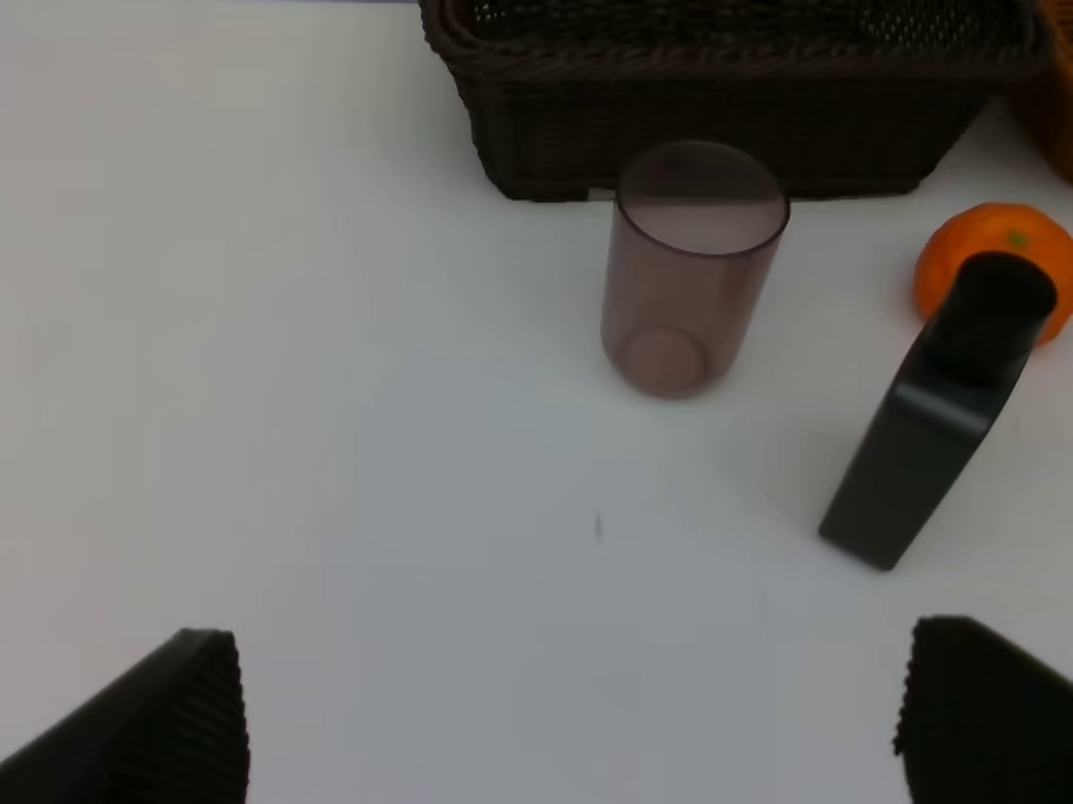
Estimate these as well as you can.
physical length of the cup (millimeters) = 110
the cup est. width (millimeters) = 63
more remote of the bottle and the cup = cup
